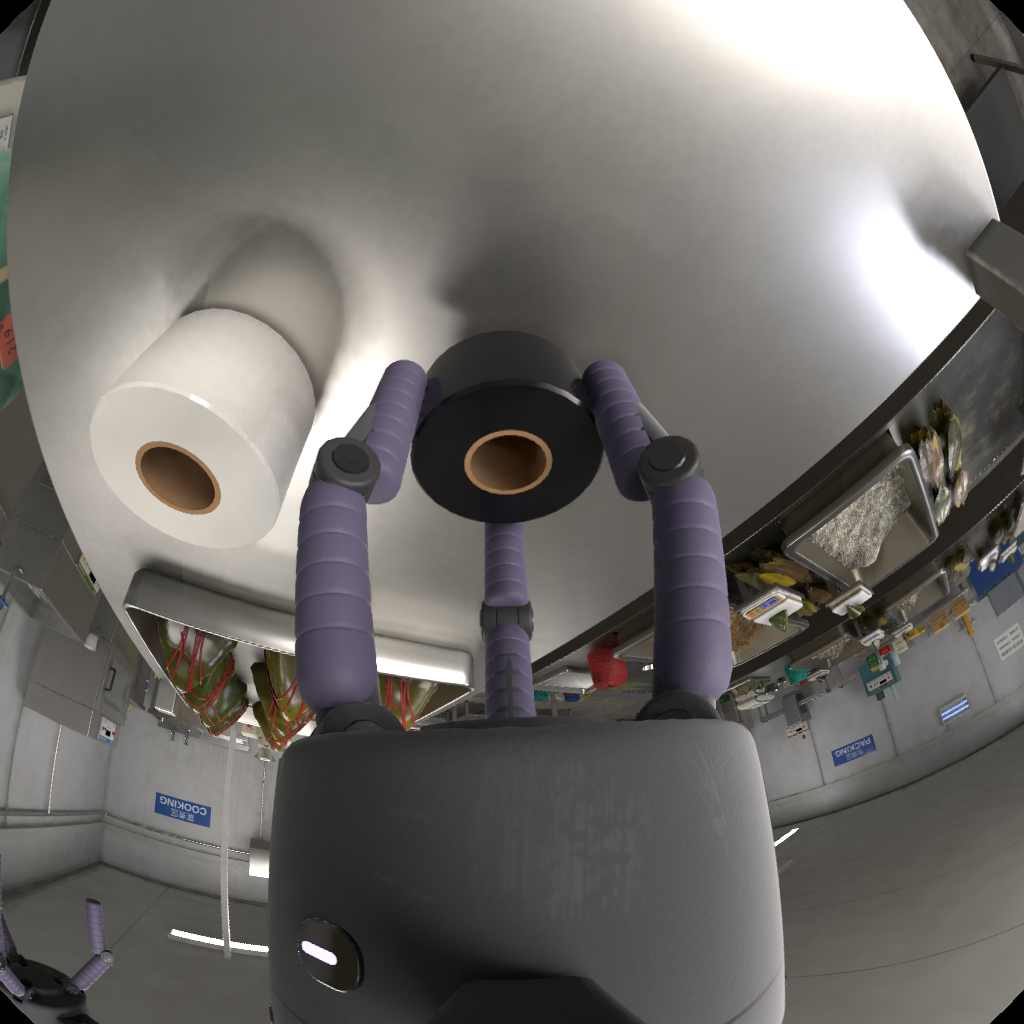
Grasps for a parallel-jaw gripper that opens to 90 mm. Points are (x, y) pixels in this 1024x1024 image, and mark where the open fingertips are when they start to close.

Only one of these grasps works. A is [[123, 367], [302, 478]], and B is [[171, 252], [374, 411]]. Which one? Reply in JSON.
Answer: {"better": "A", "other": "slips"}

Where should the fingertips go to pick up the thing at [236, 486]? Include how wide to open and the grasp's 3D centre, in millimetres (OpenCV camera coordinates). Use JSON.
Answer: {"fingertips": [[125, 359], [298, 482]], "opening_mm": 90, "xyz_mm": [-115, -34, 130]}

